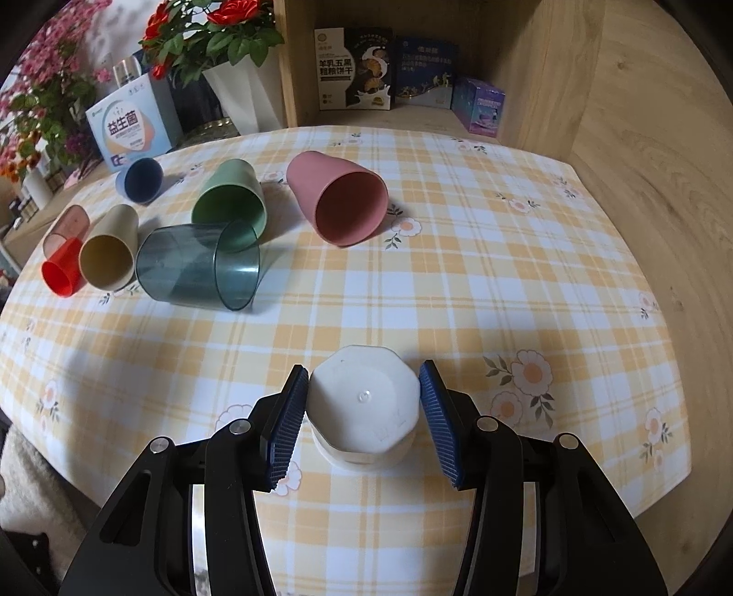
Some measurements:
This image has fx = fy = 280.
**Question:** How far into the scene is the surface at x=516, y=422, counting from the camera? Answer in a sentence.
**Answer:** The estimated depth of the surface at x=516, y=422 from the camera is 164 mm.

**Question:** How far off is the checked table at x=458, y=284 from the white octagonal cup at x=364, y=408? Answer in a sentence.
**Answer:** The distance separating the white octagonal cup at x=364, y=408 and the checked table at x=458, y=284 is roughly 160 mm.

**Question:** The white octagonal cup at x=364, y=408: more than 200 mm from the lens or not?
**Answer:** no

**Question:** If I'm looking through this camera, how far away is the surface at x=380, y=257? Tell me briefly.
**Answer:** The surface at x=380, y=257 is at a depth of 249 mm.

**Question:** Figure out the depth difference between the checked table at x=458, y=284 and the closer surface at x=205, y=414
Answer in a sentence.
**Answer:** Behind the surface at x=205, y=414, at a greater camera distance, sits the checked table at x=458, y=284, by 64 mm.

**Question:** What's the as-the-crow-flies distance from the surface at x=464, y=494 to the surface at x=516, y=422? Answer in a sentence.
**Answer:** As the crow flies, the surface at x=464, y=494 to the surface at x=516, y=422 is 62 mm.

